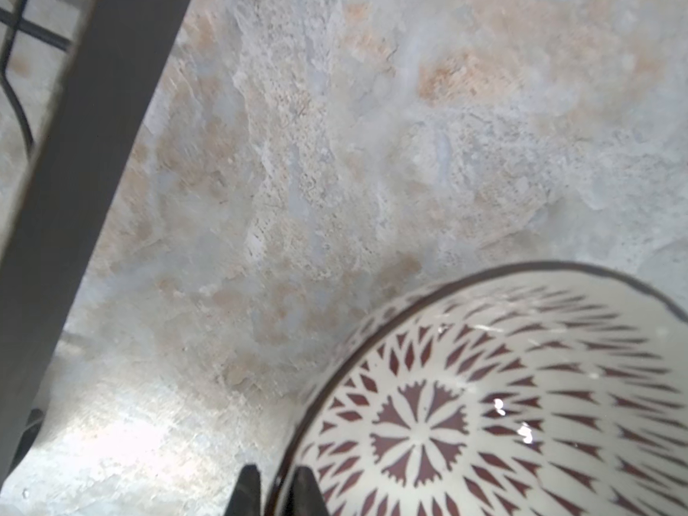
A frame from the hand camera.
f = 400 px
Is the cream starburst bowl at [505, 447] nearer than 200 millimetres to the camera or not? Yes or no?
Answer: Yes
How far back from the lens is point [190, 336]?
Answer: Around 127 millimetres
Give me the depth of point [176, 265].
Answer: Around 124 millimetres
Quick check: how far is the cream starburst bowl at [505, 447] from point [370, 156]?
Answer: Around 96 millimetres
